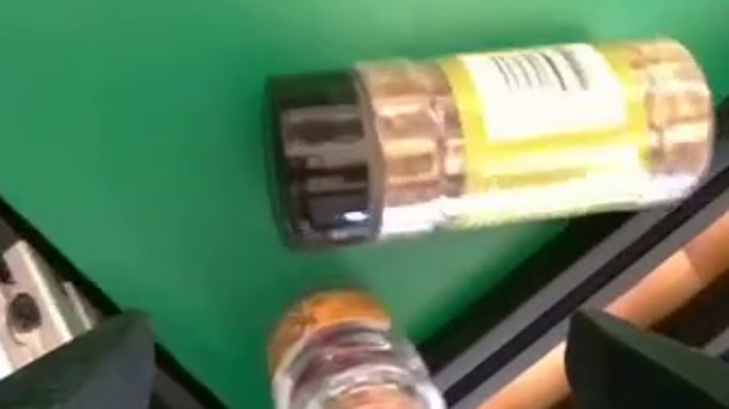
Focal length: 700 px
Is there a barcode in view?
Yes, there is a barcode on the jar's label.
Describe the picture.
A black-capped jar with a yellow label lies on a green surface near a second clear container with an orange top, with dark gripper fingers at the lower corners.
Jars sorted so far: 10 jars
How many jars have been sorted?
10 jars have been sorted so far.
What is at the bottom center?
A clear container with an orange top
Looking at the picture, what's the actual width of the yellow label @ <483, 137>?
4.9 cm
